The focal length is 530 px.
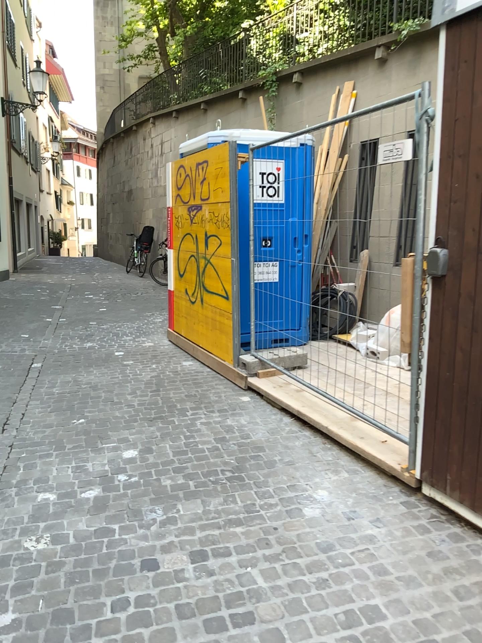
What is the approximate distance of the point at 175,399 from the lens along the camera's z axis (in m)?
4.41

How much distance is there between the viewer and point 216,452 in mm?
3443

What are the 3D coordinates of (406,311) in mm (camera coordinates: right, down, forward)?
(852, -42, 2768)

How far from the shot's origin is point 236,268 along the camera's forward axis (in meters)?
4.73

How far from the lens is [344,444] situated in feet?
11.1

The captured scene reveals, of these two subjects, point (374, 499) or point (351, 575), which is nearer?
point (351, 575)

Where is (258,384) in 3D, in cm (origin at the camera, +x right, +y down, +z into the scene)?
(14, 54, 445)

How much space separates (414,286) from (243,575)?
158cm

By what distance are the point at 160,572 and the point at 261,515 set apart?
0.63 meters

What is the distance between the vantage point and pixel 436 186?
247 cm

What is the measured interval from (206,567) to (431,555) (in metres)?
0.99

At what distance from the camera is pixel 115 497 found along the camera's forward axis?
9.45ft

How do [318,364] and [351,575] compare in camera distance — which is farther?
[318,364]

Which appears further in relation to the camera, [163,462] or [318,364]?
[318,364]

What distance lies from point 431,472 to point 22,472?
232cm

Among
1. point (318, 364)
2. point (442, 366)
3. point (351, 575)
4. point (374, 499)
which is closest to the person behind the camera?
point (351, 575)

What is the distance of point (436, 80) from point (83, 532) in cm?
269

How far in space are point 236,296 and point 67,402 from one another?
1.68 meters

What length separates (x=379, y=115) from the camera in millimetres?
2893

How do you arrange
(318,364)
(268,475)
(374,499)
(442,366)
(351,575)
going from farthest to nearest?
1. (318,364)
2. (268,475)
3. (374,499)
4. (442,366)
5. (351,575)

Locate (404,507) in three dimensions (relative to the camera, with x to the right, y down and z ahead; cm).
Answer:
(83, 96, 275)

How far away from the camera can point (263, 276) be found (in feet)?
15.8

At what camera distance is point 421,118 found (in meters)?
2.55
